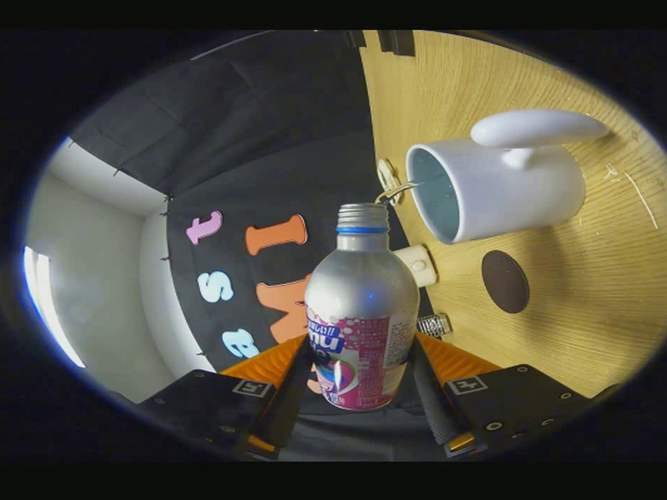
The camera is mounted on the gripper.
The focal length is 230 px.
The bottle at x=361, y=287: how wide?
Roughly 5.6 cm
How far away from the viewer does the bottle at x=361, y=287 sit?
Roughly 10.2 cm
